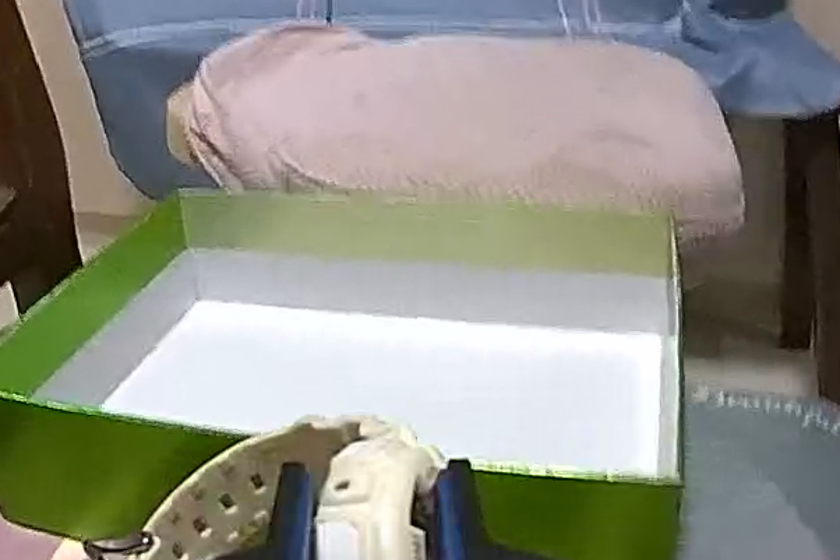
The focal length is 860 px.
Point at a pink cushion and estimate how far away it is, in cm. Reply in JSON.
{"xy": [570, 122], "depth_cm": 53.5}
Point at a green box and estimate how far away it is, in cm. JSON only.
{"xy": [522, 337], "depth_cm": 44.3}
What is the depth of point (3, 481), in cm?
32.3
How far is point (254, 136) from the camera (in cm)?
53.6
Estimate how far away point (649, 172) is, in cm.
46.0
